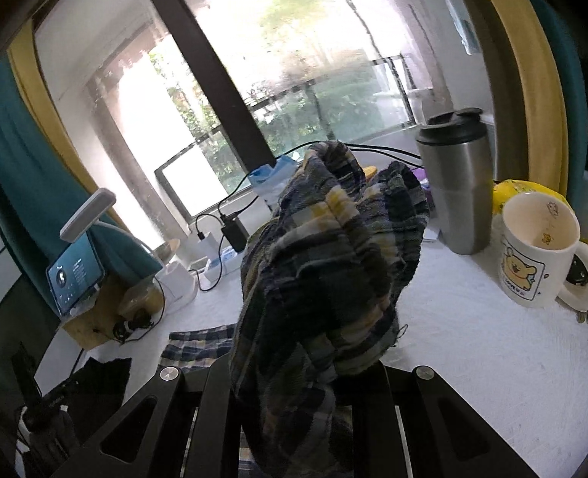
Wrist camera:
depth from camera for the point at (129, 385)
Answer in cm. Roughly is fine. Around 32 centimeters.
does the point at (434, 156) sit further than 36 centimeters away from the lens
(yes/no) no
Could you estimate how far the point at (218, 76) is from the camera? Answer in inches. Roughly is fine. The point at (218, 76) sits about 15 inches away.
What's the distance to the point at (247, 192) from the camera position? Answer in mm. The camera is 1955 millimeters from the point at (247, 192).
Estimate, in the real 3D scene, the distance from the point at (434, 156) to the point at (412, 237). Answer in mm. Around 182 millimeters, point to point.
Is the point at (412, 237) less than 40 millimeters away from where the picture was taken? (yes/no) no
